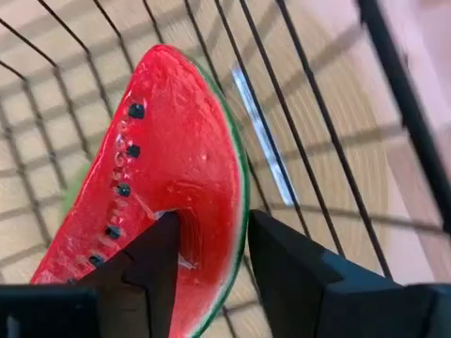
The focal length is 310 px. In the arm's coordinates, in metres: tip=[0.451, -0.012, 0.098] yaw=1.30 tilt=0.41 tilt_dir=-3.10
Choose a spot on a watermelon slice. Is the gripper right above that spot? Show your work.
Watermelon slice: pixel (169, 163)
Spot straight below the gripper: (212, 225)
Gap right in the picture ≈ -0.015 m
Gap up in the picture ≈ 0.022 m
Picture right, in the arm's axes = (cos(yaw), sin(yaw)) = (cos(1.30), sin(1.30)) = (0.267, 0.964)
Picture up, in the arm's axes = (-sin(yaw), cos(yaw)) = (-0.964, 0.267)
Move = gap right · picture right + gap up · picture up = -0.015 · (0.267, 0.964) + 0.022 · (-0.964, 0.267) = (-0.025, -0.009) m
Target = tip + move = (0.451, -0.012) + (-0.025, -0.009) = (0.426, -0.021) m
Length of the move = √((-0.025)² + (-0.009)²) = 0.027 m
Lined up (within 0.02 m)? 0.027 ≥ 0.02, so no
